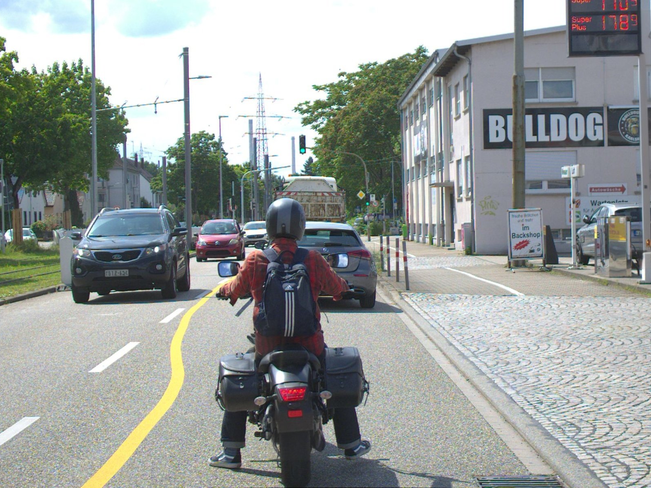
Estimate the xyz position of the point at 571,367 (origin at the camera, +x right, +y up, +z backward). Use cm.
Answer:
(240, -120, -1359)

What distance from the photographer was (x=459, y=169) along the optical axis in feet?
194

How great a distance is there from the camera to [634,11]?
982 inches

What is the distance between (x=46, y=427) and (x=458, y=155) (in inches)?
1954

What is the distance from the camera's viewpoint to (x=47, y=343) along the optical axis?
17053 mm

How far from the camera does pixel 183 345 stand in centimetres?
1638

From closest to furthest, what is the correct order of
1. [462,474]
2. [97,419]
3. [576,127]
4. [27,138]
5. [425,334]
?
[462,474] → [97,419] → [425,334] → [576,127] → [27,138]

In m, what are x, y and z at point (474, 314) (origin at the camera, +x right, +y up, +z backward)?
(2.25, -1.05, -21.00)

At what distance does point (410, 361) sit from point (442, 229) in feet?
174

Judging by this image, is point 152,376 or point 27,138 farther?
point 27,138

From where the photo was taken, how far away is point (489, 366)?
13.9m

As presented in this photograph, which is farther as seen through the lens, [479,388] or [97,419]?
[479,388]

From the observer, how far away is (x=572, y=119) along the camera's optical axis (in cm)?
4904

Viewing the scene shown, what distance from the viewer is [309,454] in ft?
23.9

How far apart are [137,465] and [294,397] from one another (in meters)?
1.78

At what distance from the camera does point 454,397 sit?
11974 mm

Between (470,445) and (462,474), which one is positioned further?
(470,445)

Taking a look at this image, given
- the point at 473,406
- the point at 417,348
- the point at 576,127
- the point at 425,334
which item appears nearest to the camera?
the point at 473,406

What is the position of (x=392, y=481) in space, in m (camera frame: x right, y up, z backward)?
(0.39, -1.39, -8.20)

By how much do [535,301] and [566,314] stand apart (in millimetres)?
2495

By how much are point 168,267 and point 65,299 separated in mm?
2370

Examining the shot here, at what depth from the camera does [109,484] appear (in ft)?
26.5

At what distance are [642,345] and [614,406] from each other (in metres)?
4.40
